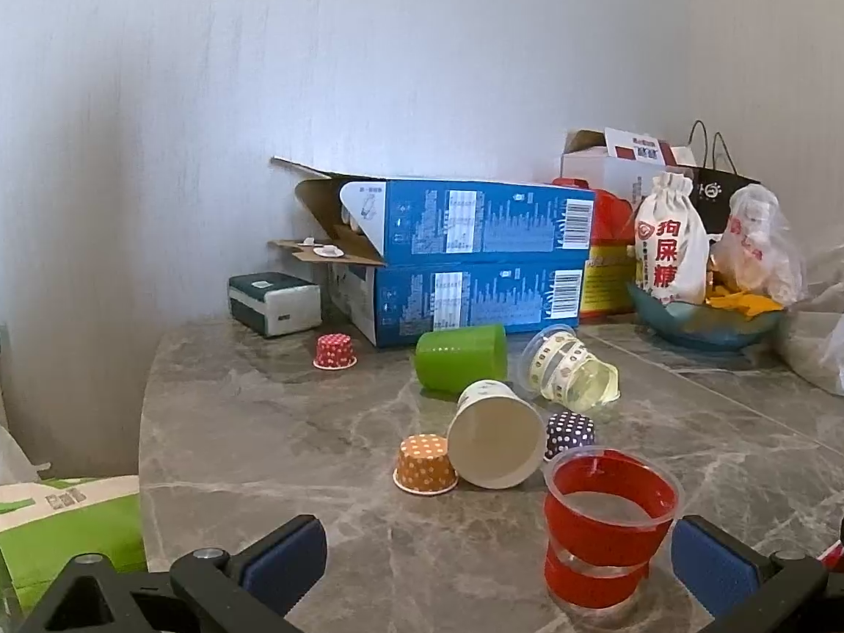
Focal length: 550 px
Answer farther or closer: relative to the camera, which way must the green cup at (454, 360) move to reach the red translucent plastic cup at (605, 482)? Closer
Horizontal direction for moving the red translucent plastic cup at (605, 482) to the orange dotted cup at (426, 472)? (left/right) Left
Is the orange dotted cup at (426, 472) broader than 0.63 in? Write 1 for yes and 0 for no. 1
